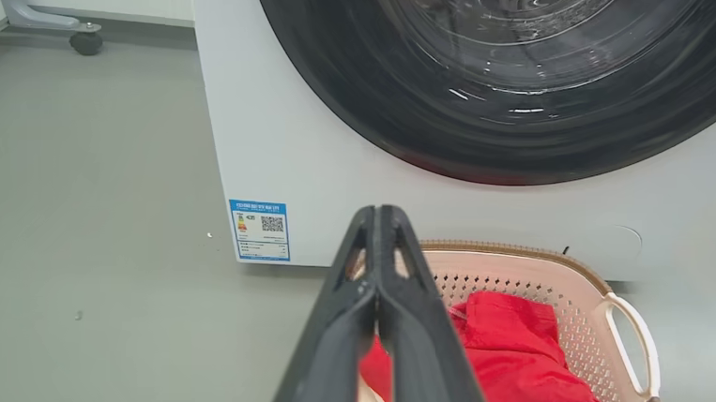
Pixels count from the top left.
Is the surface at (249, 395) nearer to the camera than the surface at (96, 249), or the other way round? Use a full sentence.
Of the surface at (96, 249) and the surface at (249, 395), the lower depth value goes to the surface at (249, 395).

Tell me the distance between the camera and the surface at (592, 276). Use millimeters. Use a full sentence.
The surface at (592, 276) has a depth from the camera of 497 mm.

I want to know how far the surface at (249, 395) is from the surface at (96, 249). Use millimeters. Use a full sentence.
The distance of the surface at (249, 395) from the surface at (96, 249) is about 332 mm.

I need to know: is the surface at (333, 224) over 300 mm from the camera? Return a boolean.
True

